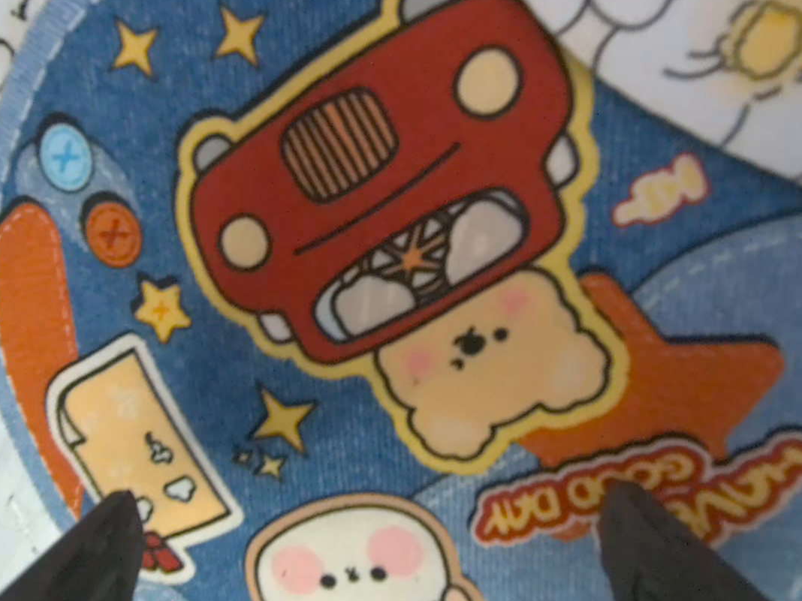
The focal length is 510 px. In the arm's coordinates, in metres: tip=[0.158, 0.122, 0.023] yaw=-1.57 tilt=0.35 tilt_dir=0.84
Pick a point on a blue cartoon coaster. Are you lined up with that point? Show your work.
Blue cartoon coaster: at (372, 294)
Going straight down, the gripper lands at: (388, 461)
Gap right in the image ≈ -0.004 m
Gap up in the image ≈ 0.035 m
Image right, in the arm's axes = (cos(yaw), sin(yaw)) = (cos(-1.57), sin(-1.57)) = (0.001, -1.000)
Image up, in the arm's axes = (-sin(yaw), cos(yaw)) = (1.000, 0.001)
Move = gap right × image right + gap up × image up = -0.004 × (0.001, -1.000) + 0.035 × (1.000, 0.001) = (0.035, 0.004) m
Goal = tip + move = (0.158, 0.122) + (0.035, 0.004) = (0.193, 0.126) m
Length of the move = √(0.035² + 0.004²) = 0.035 m
Lined up (within 0.02 m)? 0.035 ≥ 0.02, so no
